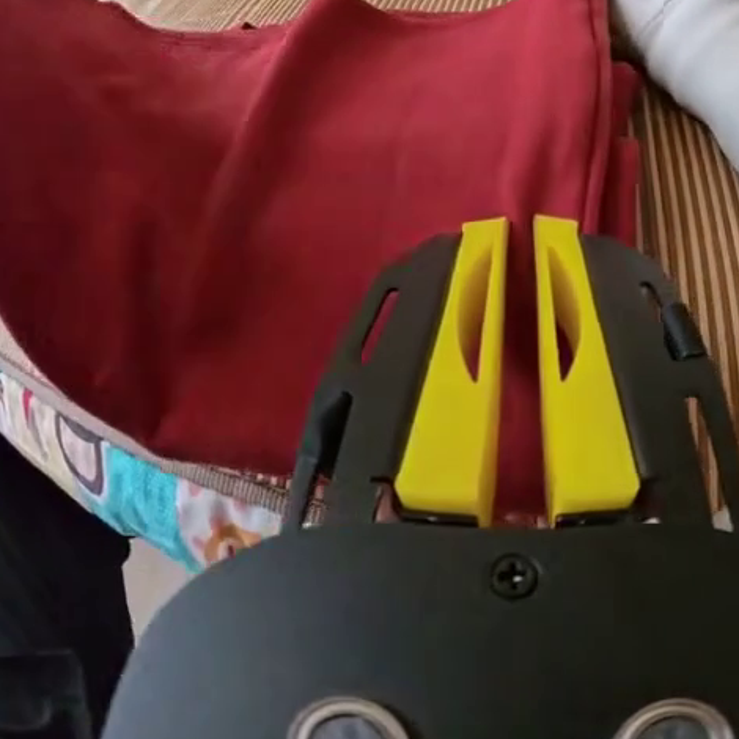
Prompt: Which one is closer to the lens, the striped bamboo mat near <731, 318> or point <343, 382>, in this image?
Response: Point <343, 382>, it seems.

Prompt: What's the spatial distance between the striped bamboo mat near <731, 318> and point <437, 2>?
Response: Around 12 inches, point to point.

Prompt: What's the range from the camera to point <455, 461>?
Response: 3 inches or so.

Prompt: What's the as-the-crow-flies distance from point <680, 10> to point <343, 382>?
Response: That's roughly 9 inches.

Prompt: In terms of distance from the camera, by what margin does point <437, 2> exceed point <680, 10>?
Response: Around 5 inches deeper.

Prompt: Give the depth of point <379, 472> relative to the camera.
Response: Estimated at 3 inches.

Prompt: How far is point <397, 411> from where the picture was taken?
Response: Somewhere near 3 inches.

Prompt: Tell me the distance from the viewpoint to point <378, 488>.
Response: It's 3 inches away.

